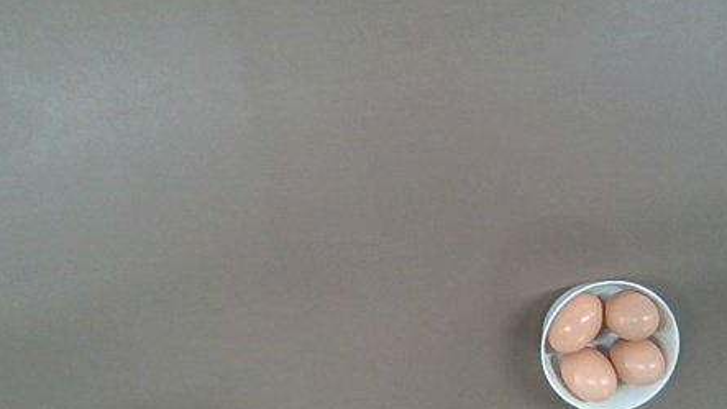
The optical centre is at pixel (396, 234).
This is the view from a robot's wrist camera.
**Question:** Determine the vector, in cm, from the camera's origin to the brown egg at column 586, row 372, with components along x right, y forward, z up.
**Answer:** (16.2, 53.9, -11.7)

